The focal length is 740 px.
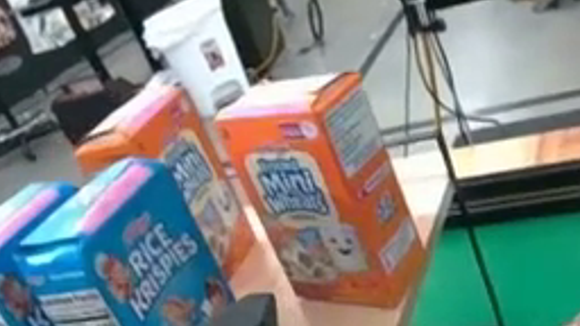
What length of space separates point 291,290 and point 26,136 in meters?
4.79

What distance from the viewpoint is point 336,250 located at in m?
0.39

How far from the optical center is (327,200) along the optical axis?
1.229 ft

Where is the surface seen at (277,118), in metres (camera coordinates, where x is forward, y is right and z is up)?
(0.367, -0.005, 0.021)

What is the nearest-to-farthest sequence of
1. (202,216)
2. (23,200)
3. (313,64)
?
(23,200) → (202,216) → (313,64)

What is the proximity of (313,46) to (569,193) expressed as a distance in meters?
3.82

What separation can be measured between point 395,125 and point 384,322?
2.91 m

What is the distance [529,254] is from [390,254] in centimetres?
29.0

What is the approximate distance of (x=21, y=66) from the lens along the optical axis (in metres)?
5.20

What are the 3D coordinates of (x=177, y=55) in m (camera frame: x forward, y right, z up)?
(3.867, -0.560, 0.546)

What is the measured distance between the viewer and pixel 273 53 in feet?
14.47

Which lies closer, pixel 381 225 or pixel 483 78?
pixel 381 225

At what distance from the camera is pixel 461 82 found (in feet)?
11.10

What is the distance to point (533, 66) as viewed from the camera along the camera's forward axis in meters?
3.22

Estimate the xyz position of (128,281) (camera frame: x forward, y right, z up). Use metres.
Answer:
(0.330, -0.070, -0.053)

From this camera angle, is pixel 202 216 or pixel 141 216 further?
pixel 202 216

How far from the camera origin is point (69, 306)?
0.33m

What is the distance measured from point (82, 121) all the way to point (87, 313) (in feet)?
12.88

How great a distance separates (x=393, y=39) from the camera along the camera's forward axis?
4176 millimetres

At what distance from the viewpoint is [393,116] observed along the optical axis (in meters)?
3.32

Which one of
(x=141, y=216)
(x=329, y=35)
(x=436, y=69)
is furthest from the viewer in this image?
(x=329, y=35)

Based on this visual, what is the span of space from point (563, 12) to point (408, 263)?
3664 millimetres
